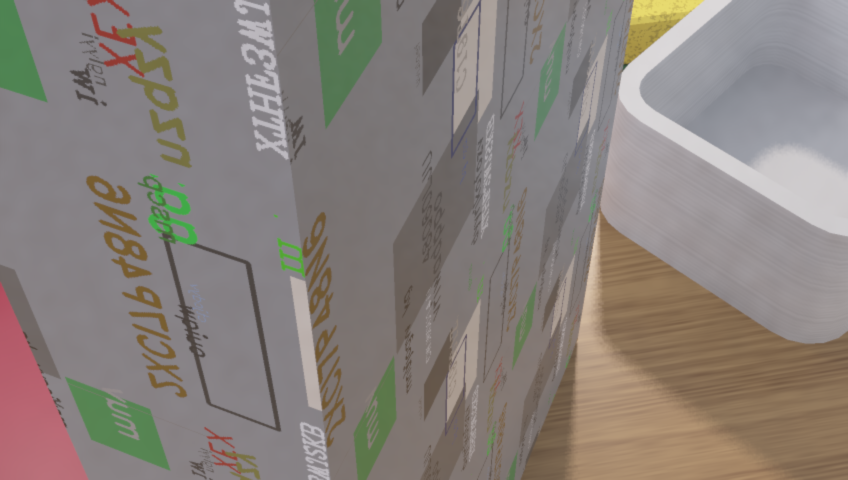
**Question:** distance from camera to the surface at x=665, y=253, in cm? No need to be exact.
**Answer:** 49 cm

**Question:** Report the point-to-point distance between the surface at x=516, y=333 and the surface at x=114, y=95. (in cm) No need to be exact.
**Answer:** 20 cm

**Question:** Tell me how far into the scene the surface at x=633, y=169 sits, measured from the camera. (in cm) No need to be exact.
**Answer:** 47 cm

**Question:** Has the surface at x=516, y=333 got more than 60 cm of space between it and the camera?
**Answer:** No

